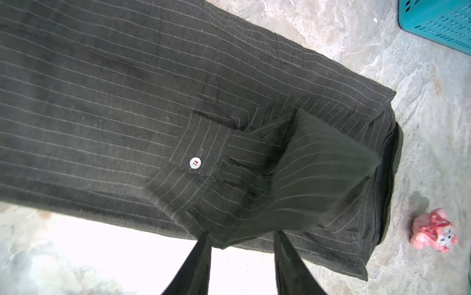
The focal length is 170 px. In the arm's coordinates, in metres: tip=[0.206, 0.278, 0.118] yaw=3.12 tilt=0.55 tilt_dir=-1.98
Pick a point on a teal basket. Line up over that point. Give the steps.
Teal basket: pixel (425, 20)
Spot straight below the gripper: (219, 196)
Error right in the image ≈ 0.324 m
Error up in the image ≈ 0.243 m
Image right, in the arm's axes = (cos(yaw), sin(yaw)) = (cos(3.12), sin(3.12)) = (-1.000, 0.022)
Image up, in the arm's axes = (-sin(yaw), cos(yaw)) = (-0.022, -1.000)
Move = error right × image right + error up × image up = 0.324 × (-1.000, 0.022) + 0.243 × (-0.022, -1.000) = (-0.329, -0.236) m
New position = tip + move = (0.206, 0.278) + (-0.329, -0.236) = (-0.123, 0.042) m
Distance to move = √((-0.329)² + (-0.236)²) = 0.405 m
Already lined up (within 0.02 m)? 0.405 ≥ 0.02, so no
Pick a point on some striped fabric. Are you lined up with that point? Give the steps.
Striped fabric: pixel (138, 85)
Spot straight below the gripper: (219, 196)
Error right in the image ≈ -0.086 m
Error up in the image ≈ 0.114 m
Image right, in the arm's axes = (cos(yaw), sin(yaw)) = (cos(3.12), sin(3.12)) = (-1.000, 0.022)
Image up, in the arm's axes = (-sin(yaw), cos(yaw)) = (-0.022, -1.000)
Move = error right × image right + error up × image up = -0.086 × (-1.000, 0.022) + 0.114 × (-0.022, -1.000) = (0.083, -0.116) m
New position = tip + move = (0.206, 0.278) + (0.083, -0.116) = (0.289, 0.162) m
Distance to move = √(0.083² + (-0.116)²) = 0.143 m
Lined up (within 0.02 m)? 0.143 ≥ 0.02, so no
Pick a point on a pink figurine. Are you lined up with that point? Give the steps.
Pink figurine: pixel (432, 229)
Spot straight below the gripper: (219, 196)
Error right in the image ≈ 0.320 m
Error up in the image ≈ -0.064 m
Image right, in the arm's axes = (cos(yaw), sin(yaw)) = (cos(3.12), sin(3.12)) = (-1.000, 0.022)
Image up, in the arm's axes = (-sin(yaw), cos(yaw)) = (-0.022, -1.000)
Move = error right × image right + error up × image up = 0.320 × (-1.000, 0.022) + (-0.064) × (-0.022, -1.000) = (-0.319, 0.071) m
New position = tip + move = (0.206, 0.278) + (-0.319, 0.071) = (-0.113, 0.349) m
Distance to move = √((-0.319)² + 0.071²) = 0.327 m
Lined up (within 0.02 m)? 0.327 ≥ 0.02, so no
